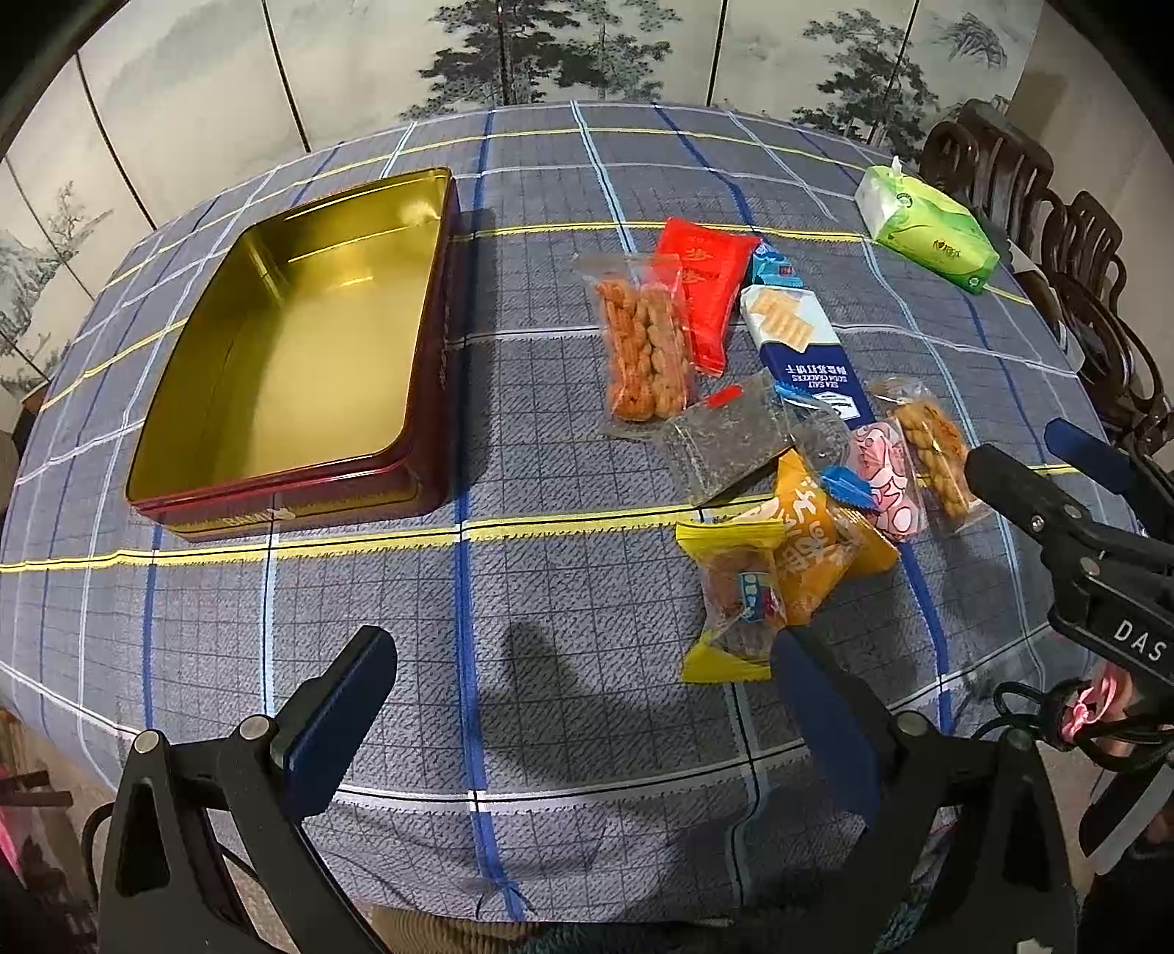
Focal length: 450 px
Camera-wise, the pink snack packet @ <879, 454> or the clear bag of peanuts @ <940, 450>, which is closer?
the pink snack packet
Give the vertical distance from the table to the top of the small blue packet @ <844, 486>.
approximately 3.9 centimeters
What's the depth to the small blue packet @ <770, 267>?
approximately 23.5 centimeters
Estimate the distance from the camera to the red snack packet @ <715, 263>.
approximately 22.8 centimeters
